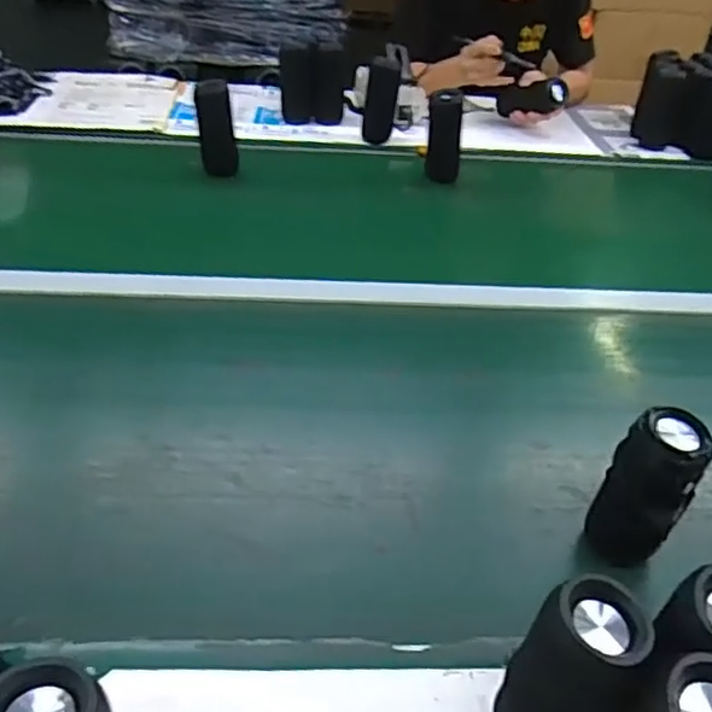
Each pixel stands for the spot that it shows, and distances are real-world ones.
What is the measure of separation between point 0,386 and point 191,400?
33.2 centimetres

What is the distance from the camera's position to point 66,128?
1.347 metres

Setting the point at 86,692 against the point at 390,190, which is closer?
the point at 86,692

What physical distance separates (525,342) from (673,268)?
0.588 meters

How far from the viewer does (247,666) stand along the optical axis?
532mm

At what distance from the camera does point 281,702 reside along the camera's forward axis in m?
0.514

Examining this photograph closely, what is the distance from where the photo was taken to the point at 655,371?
37.01 inches

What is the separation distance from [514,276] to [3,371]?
41.35 inches

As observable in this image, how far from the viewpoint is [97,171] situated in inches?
51.52

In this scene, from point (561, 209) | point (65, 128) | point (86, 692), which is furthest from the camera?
point (561, 209)

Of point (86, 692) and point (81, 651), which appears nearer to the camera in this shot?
point (86, 692)

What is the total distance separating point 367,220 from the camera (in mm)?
1487

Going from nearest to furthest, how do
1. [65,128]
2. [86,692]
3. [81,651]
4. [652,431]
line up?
[86,692]
[81,651]
[652,431]
[65,128]

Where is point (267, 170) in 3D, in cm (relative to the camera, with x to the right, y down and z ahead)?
(-16.9, -35.4, 133.3)

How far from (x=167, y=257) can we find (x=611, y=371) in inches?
33.39

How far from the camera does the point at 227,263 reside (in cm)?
139.6

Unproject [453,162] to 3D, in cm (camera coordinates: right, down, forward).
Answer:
(18.4, -36.8, 132.5)

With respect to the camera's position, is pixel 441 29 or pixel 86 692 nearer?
pixel 86 692

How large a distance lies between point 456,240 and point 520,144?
9.42 inches

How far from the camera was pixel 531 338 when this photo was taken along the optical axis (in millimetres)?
1041

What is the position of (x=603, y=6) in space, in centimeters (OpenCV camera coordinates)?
(90.0, -126.8, 253.4)

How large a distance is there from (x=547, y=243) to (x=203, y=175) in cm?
74.6

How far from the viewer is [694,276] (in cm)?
141.9
